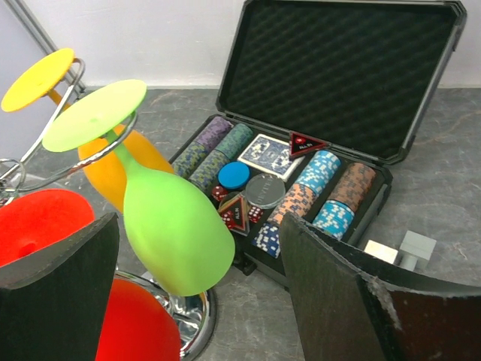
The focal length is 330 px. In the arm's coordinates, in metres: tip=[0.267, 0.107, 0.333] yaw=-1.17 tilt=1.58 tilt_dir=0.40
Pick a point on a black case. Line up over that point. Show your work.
Black case: at (337, 63)
Going straight down, the gripper lands at: (287, 358)
Error right in the image ≈ 0.151 m
Error up in the image ≈ 0.372 m
Image right, in the arm's axes = (cos(yaw), sin(yaw)) = (cos(-1.17), sin(-1.17)) = (0.390, -0.921)
Image up, in the arm's axes = (-sin(yaw), cos(yaw)) = (0.921, 0.390)
Move = error right × image right + error up × image up = 0.151 × (0.390, -0.921) + 0.372 × (0.921, 0.390) = (0.402, 0.006) m
Target = tip + move = (0.267, 0.107) + (0.402, 0.006) = (0.669, 0.113) m
Distance to move = √(0.402² + 0.006²) = 0.402 m
Already lined up (within 0.02 m)? 0.402 ≥ 0.02, so no
